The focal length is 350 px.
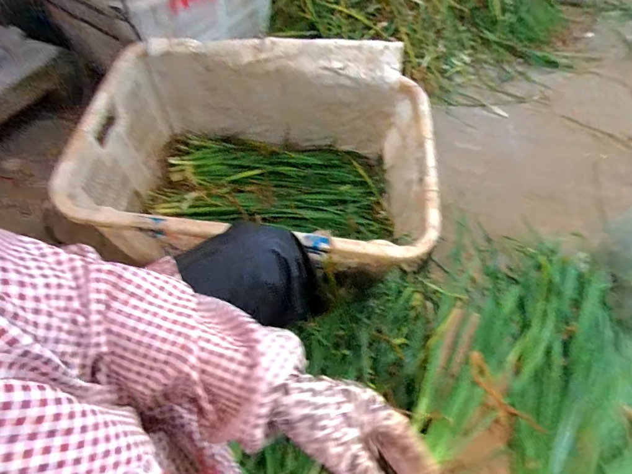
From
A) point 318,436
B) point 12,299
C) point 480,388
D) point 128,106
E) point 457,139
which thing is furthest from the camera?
point 457,139

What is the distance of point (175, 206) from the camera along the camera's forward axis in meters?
0.78

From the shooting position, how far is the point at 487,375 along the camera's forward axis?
0.48 metres

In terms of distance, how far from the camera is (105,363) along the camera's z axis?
290 mm

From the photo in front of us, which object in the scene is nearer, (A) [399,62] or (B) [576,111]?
(A) [399,62]

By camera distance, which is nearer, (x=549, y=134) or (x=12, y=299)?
(x=12, y=299)

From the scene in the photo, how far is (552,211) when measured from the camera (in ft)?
3.68

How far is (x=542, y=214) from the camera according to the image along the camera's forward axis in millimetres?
1115

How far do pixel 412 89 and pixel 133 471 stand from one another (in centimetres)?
85.5

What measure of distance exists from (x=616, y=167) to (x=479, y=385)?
1203 millimetres

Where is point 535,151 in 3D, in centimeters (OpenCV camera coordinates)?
(78.0, -30.6, 125.1)

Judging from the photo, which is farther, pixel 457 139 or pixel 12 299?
pixel 457 139

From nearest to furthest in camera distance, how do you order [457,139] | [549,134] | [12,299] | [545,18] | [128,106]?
[12,299]
[128,106]
[457,139]
[549,134]
[545,18]

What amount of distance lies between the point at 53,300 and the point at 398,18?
4.564ft

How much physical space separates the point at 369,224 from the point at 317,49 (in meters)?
0.41

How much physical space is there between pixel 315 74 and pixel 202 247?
51.8 cm

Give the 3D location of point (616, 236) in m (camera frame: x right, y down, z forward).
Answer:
(0.573, -0.002, 0.670)

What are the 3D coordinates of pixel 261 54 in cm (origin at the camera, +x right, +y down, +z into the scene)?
(-12.2, -40.8, 78.9)

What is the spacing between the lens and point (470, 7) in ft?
4.86

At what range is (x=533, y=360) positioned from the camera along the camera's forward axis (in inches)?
19.36

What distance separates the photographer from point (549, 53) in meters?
1.49

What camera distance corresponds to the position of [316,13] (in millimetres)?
1237

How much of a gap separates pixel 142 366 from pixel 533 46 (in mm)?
1843
